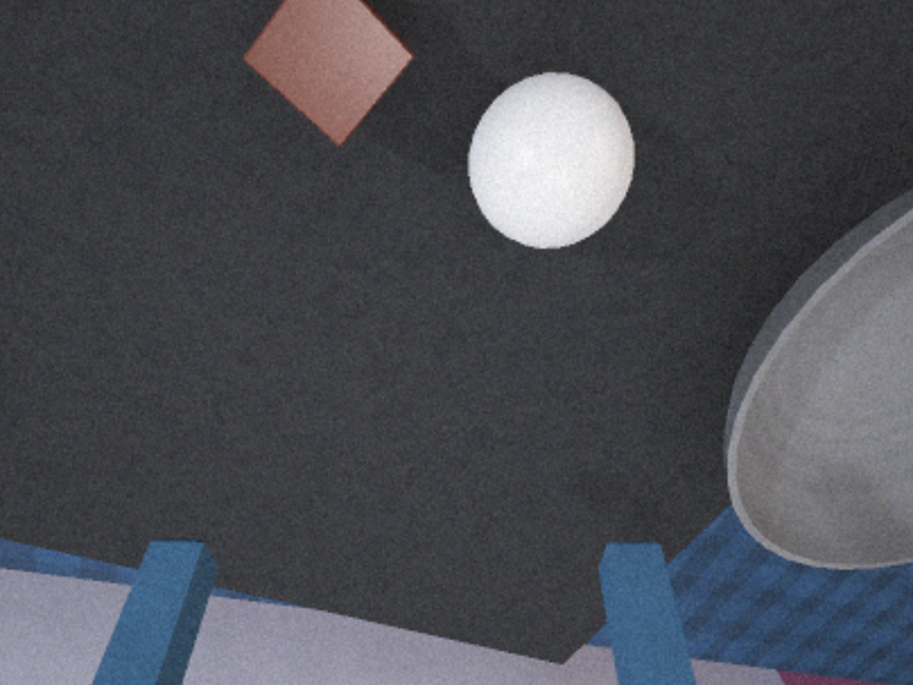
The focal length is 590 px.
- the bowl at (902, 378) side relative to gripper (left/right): right
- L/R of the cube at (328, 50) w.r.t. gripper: left
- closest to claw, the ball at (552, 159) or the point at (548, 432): the ball at (552, 159)
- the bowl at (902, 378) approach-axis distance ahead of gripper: 110mm
